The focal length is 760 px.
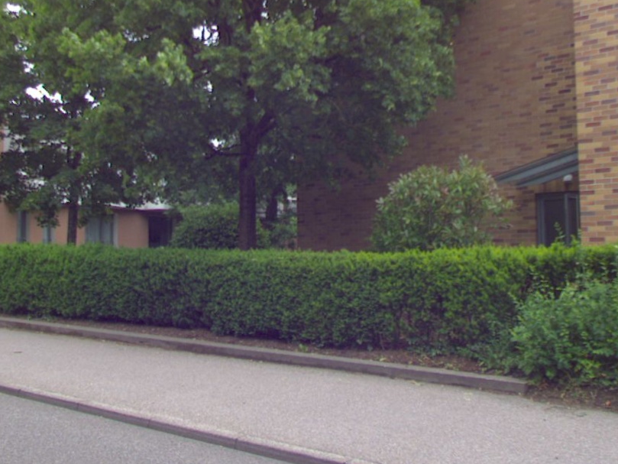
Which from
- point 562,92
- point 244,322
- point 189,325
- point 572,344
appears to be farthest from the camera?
point 562,92

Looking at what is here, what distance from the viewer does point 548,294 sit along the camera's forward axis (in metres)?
9.17

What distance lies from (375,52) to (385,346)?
4689 millimetres

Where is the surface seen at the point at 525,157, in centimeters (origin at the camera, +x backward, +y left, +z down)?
(-1554, -419, -142)

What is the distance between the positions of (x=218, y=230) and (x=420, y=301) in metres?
11.3

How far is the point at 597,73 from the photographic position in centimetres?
1299

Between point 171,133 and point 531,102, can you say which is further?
point 531,102

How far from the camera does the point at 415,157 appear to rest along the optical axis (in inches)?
663

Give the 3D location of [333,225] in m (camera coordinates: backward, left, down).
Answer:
(-18.09, -0.54, -0.16)

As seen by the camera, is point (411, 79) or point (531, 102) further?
point (531, 102)

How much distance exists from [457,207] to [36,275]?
7.31 m

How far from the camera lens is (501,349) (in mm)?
8382

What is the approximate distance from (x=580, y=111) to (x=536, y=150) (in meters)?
2.30

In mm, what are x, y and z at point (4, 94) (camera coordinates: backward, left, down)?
(-20126, 8364, -3682)

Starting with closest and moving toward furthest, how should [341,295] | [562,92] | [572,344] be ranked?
[572,344] → [341,295] → [562,92]

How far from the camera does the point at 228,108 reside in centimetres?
1181

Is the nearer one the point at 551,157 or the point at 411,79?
the point at 411,79

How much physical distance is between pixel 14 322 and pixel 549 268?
29.7ft

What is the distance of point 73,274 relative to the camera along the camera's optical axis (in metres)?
12.4

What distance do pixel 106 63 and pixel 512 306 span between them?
628 cm

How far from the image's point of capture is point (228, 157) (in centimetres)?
1438

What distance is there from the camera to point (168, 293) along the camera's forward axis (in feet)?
37.3

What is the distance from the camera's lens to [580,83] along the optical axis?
43.2 ft
